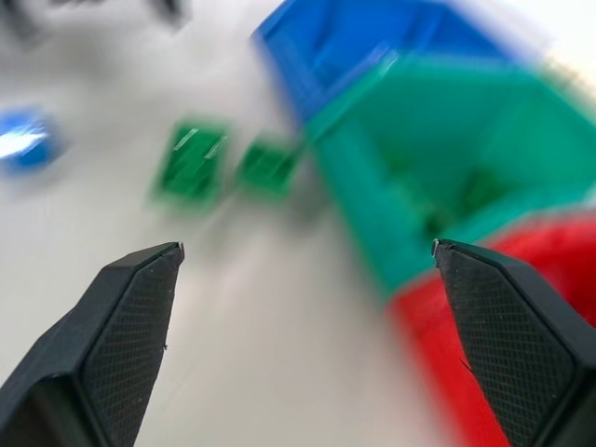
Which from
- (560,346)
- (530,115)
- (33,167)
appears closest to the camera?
(560,346)

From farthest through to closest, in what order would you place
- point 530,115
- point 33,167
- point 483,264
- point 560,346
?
point 530,115 → point 33,167 → point 483,264 → point 560,346

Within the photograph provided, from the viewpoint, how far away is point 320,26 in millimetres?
287

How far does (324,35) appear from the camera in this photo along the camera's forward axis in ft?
0.96

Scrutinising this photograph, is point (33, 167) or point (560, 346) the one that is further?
point (33, 167)

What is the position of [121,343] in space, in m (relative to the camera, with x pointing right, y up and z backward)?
(-0.030, -0.021, -0.064)

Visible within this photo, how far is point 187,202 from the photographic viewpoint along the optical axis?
190 millimetres

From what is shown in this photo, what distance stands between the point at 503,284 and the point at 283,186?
0.15 meters

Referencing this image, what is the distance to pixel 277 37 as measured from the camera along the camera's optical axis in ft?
0.88

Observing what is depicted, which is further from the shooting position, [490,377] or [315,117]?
[315,117]

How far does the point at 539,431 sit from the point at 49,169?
23.0 centimetres

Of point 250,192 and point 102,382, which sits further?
point 250,192

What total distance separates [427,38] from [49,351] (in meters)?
0.35

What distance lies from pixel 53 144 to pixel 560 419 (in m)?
0.24

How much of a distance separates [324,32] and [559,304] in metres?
0.28

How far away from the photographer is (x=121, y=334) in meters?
0.06

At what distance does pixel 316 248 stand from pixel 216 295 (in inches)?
2.43

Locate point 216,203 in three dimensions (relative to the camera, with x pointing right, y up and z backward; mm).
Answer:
(-44, 11, -210)

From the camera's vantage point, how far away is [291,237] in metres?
0.21

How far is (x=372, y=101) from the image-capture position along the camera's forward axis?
0.677 ft

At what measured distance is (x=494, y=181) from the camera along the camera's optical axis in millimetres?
262

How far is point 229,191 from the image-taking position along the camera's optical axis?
0.711 ft

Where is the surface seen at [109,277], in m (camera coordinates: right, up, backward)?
(-0.035, -0.010, -0.070)
